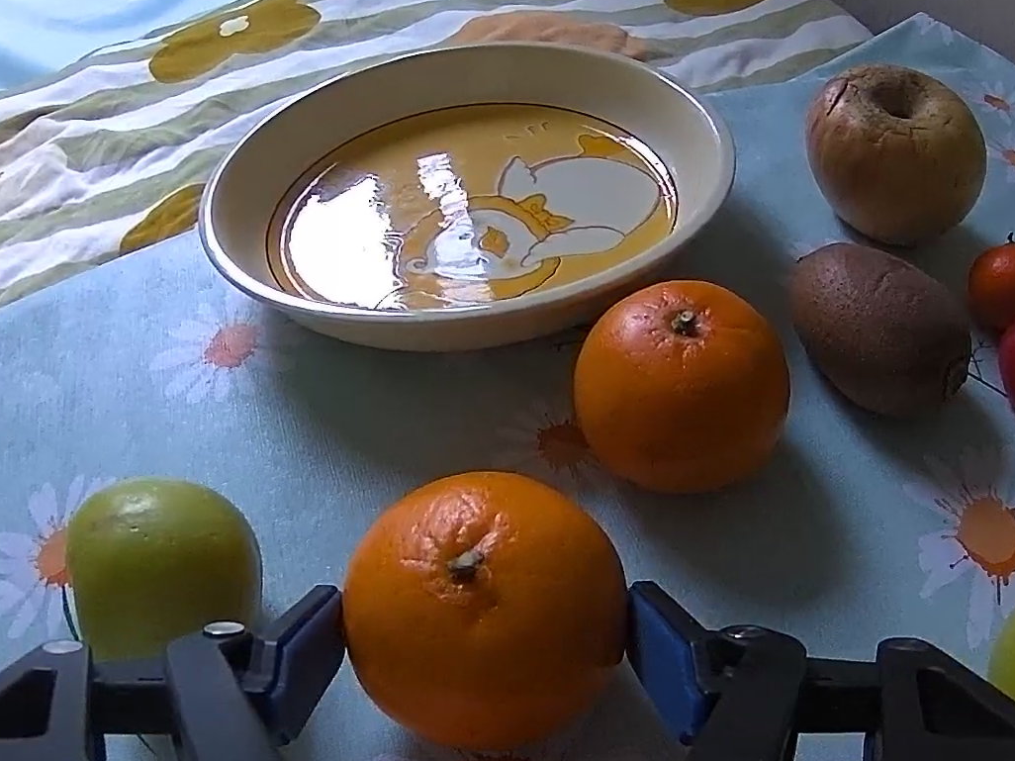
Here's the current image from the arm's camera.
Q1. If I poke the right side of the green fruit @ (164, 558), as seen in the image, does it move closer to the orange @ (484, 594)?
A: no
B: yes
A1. A

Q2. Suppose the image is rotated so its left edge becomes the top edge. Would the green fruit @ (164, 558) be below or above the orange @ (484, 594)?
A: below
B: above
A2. B

